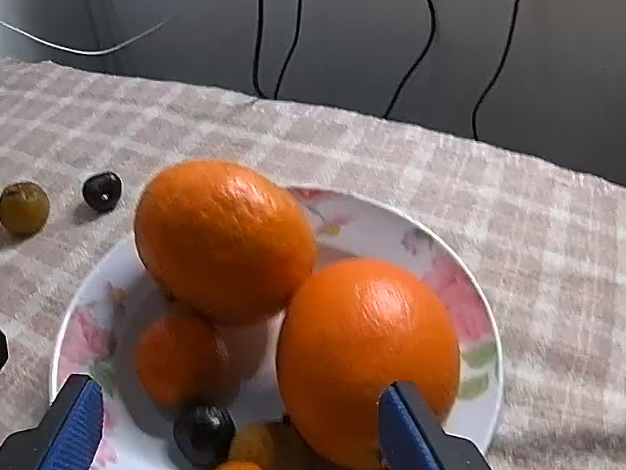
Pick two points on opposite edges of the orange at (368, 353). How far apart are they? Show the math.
Actual size ≈ 6.2 cm
Edge pixels: (291, 418), (436, 297)
Size in the image = √((436 - 291)² + (418 - 297)²) = 189 px
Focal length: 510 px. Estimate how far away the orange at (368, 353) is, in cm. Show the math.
Depth = focal length · actual size / size in the image = 510 · 6.2 / 189 = 16.7 cm
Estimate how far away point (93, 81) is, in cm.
42.8
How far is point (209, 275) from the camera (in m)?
0.180
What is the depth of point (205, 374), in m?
0.191
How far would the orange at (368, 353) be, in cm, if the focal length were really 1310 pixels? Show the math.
Depth = focal length · actual size / size in the image = 1310 · 6.2 / 189 = 43.0 cm
